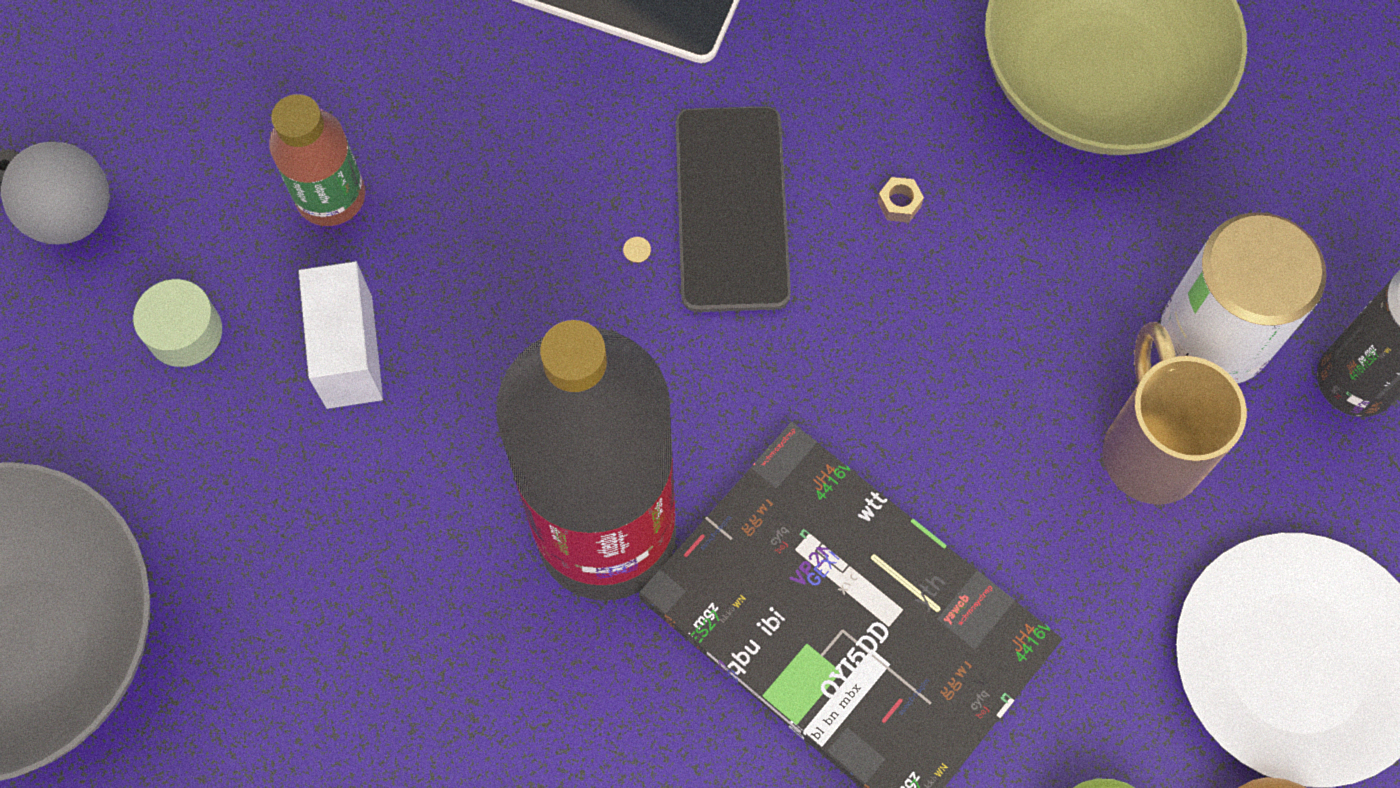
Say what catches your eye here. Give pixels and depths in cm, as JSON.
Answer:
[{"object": "book", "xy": [849, 619], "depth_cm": 106.9}]

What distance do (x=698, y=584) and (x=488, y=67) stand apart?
401 millimetres

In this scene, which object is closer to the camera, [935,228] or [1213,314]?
[1213,314]

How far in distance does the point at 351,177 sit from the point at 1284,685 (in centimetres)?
66.9

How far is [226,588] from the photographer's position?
1.094 m

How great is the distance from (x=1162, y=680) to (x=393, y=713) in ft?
1.539

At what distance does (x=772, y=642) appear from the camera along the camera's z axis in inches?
41.89

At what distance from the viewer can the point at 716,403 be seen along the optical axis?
1.136 m

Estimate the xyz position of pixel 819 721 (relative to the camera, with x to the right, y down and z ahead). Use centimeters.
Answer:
(7.1, 19.5, 104.8)

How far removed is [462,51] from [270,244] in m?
0.192

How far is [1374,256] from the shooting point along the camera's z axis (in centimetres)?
117.3

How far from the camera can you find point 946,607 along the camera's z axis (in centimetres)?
107.2

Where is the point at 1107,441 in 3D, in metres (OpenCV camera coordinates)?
(0.258, 0.030, 1.112)

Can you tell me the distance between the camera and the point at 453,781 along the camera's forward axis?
3.454ft

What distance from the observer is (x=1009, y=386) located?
1.140m

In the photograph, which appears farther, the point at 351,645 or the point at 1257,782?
the point at 351,645

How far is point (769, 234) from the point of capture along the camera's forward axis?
1169 millimetres

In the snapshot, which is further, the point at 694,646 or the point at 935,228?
the point at 935,228
